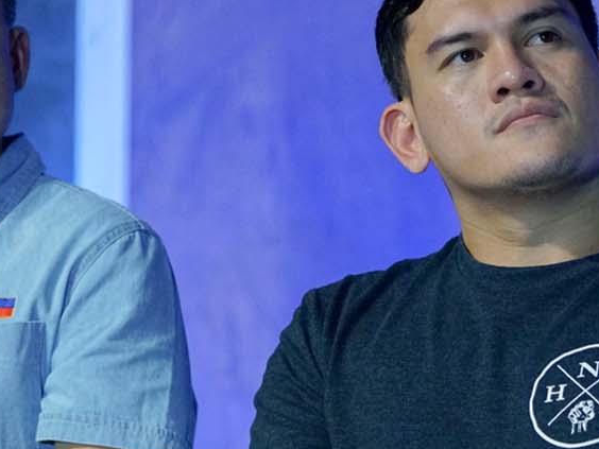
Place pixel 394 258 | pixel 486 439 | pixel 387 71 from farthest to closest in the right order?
pixel 394 258, pixel 387 71, pixel 486 439

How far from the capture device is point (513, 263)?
13.4 feet

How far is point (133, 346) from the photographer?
4189 mm

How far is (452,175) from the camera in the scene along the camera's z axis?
4.15m

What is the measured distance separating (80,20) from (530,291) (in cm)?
279

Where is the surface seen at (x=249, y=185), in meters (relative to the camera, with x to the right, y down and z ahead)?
(-0.09, -0.07, 6.32)

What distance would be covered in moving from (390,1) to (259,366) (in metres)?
1.95

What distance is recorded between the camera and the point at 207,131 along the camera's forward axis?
252 inches

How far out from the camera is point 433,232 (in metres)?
6.08

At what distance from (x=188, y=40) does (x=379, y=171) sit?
0.51 meters

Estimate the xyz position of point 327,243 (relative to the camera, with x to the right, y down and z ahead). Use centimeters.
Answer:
(5, 3, 620)

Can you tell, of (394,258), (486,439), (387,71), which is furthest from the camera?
(394,258)

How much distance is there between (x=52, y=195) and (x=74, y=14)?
6.93 ft

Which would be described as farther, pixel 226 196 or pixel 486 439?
pixel 226 196

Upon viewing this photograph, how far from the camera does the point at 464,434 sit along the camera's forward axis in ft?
12.3

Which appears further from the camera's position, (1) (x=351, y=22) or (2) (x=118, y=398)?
(1) (x=351, y=22)

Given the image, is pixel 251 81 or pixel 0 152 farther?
pixel 251 81

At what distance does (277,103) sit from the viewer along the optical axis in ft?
20.7

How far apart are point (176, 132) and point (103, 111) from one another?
0.61 feet

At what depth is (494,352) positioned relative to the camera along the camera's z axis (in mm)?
3829

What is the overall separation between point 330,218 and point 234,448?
459mm

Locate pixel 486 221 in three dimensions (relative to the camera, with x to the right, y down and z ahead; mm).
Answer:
(226, -4, 4117)

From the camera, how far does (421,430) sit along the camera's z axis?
381 cm
